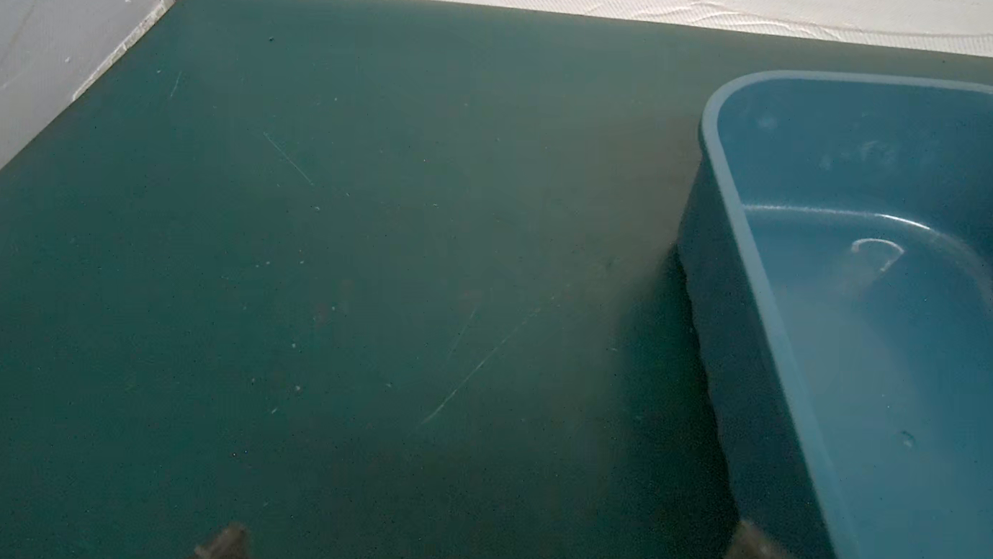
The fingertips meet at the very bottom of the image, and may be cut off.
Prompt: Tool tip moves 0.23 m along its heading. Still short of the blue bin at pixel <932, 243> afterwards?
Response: no

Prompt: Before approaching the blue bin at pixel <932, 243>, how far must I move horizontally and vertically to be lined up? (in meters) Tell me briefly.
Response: Just 0.21 m to the right and 0.00 m up.

